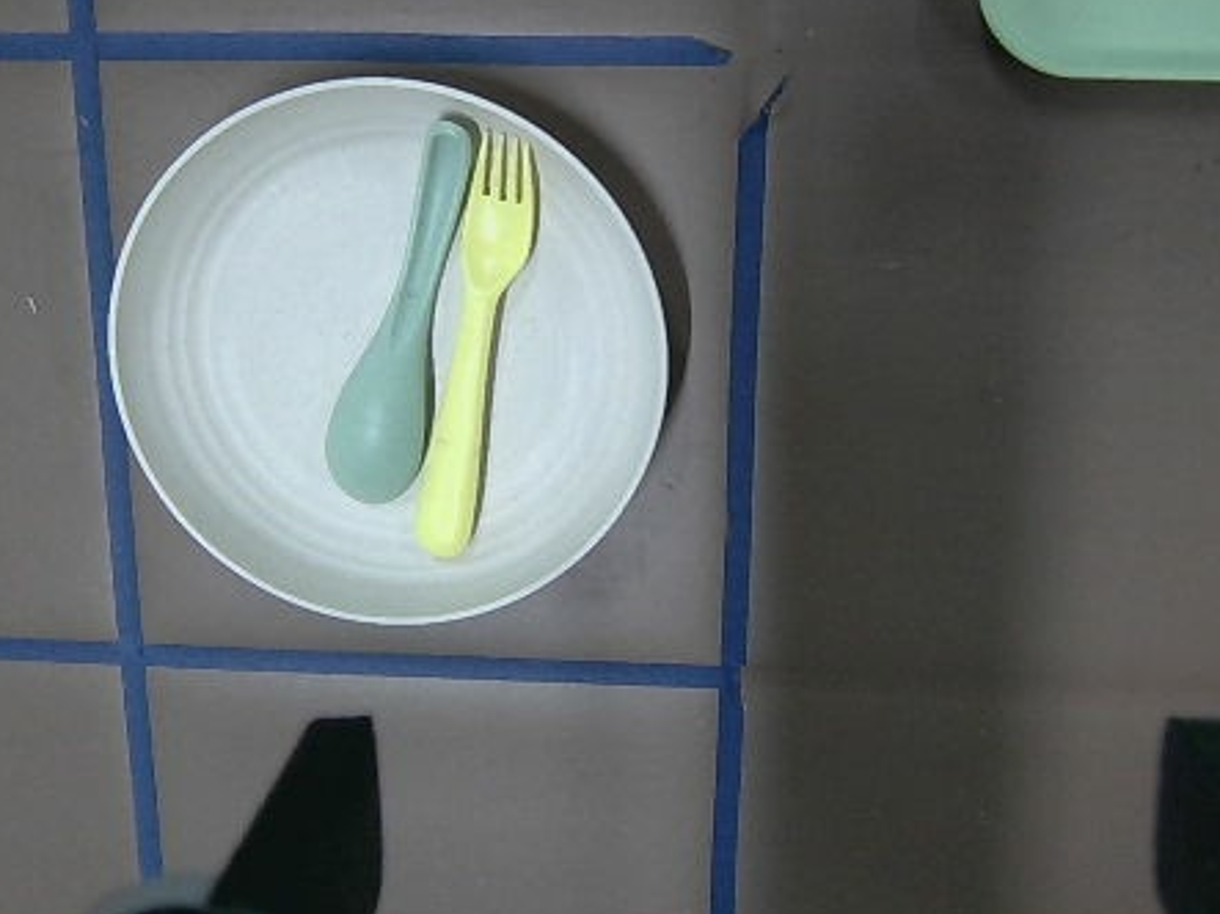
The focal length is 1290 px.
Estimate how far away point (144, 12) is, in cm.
46.5
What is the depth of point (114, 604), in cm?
52.3
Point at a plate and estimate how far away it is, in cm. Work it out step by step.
Position in the image: (263, 246)
Opposite edges: (187, 150), (587, 549)
Apparent span = √((587 − 187)² + (549 − 150)²) = 565 px
Actual span ≈ 20.4 cm
Depth = focal length × actual span / apparent span = 1290 × 20.4 / 565 = 46.6 cm
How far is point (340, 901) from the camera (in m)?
0.125
